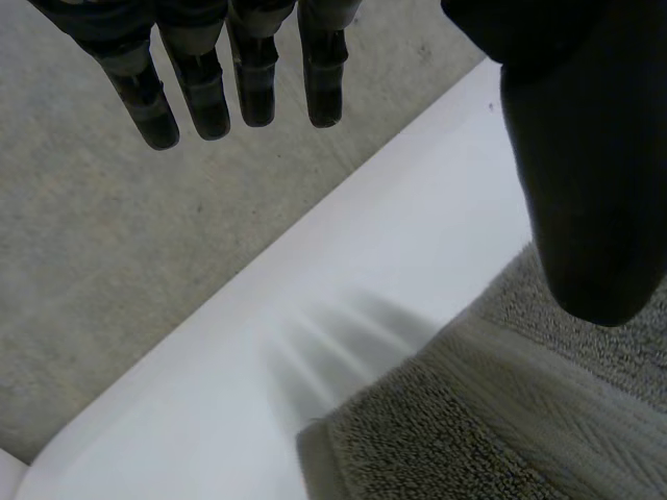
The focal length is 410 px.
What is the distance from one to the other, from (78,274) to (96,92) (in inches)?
8.60

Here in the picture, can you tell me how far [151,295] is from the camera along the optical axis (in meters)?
0.531

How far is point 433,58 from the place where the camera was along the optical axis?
64.7cm

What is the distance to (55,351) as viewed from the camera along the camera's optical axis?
0.497m

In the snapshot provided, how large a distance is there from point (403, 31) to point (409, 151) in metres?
0.214

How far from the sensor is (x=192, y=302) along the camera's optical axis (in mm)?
551

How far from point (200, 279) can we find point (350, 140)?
0.970ft

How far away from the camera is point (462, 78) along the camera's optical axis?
670mm

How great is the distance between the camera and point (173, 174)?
1.710 ft

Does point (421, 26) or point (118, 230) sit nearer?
point (118, 230)

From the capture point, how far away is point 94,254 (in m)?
0.499

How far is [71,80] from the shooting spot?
46.5 centimetres

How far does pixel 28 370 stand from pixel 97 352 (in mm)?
74

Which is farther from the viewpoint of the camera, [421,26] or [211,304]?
[421,26]

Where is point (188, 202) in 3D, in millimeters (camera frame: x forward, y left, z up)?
(533, 191, 67)

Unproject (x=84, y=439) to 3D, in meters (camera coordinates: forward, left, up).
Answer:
(0.427, 0.263, -0.196)

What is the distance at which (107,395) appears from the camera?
1.636 ft

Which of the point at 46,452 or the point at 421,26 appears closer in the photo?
the point at 46,452

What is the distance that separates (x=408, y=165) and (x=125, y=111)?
35.1 centimetres

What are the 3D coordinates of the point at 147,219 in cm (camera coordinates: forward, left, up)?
(51.7, 23.7, 4.3)

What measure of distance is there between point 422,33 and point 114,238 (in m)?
0.538
